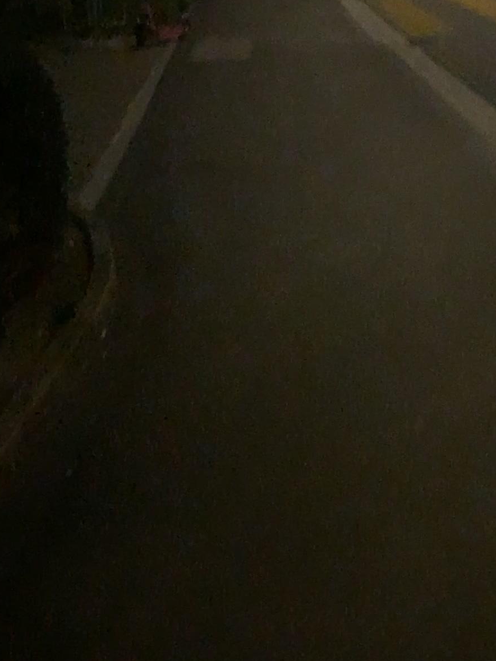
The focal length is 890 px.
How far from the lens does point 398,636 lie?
193 cm

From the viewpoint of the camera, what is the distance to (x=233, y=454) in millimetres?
2546

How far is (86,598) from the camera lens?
6.66 feet

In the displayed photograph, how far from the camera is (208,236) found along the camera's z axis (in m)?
4.14

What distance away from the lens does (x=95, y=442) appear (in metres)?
2.60

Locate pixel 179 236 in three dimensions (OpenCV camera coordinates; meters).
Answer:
(-0.32, -0.44, 4.14)

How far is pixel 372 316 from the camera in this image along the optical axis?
336cm

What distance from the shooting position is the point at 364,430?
2661mm

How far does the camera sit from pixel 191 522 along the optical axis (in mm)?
2269

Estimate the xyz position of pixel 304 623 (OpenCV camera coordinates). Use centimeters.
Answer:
(12, 63, 196)

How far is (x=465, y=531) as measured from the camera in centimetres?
223

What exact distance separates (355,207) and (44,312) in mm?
1895

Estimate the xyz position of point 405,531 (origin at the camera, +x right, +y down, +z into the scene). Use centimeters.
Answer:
(39, 49, 224)
